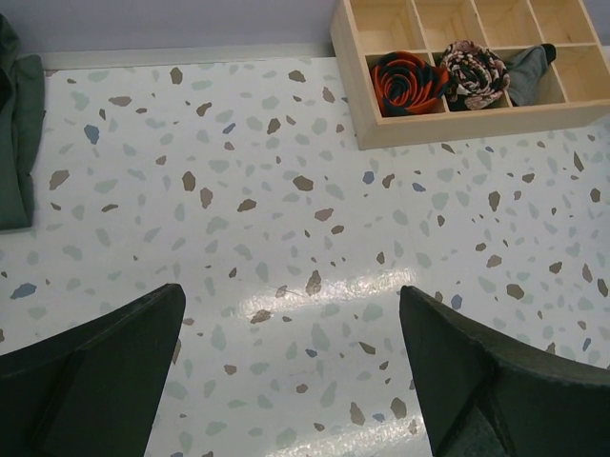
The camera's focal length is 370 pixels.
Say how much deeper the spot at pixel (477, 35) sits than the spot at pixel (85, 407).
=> about 0.330 m
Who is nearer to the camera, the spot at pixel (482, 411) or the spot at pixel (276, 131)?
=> the spot at pixel (482, 411)
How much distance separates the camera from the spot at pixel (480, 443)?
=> about 0.080 m
